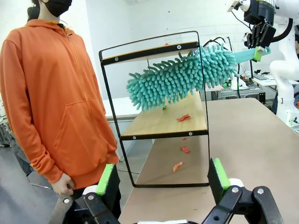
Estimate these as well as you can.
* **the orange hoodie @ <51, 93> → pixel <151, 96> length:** 0.323m
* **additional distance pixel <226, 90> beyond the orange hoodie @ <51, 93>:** 1.427m
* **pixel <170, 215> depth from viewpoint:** 0.326m
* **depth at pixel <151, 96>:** 0.403m
